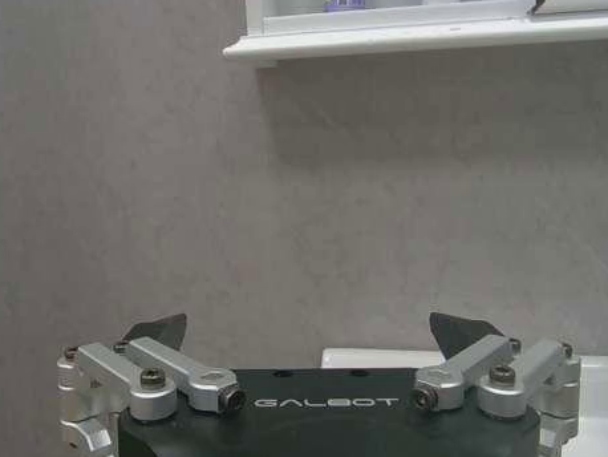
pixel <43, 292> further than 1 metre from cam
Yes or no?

no

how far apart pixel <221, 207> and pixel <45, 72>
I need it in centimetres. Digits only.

30.2

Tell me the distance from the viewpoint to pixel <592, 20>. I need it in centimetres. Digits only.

47.1

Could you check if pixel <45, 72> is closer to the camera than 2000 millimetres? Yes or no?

yes

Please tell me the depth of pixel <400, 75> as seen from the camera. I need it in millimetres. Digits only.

618

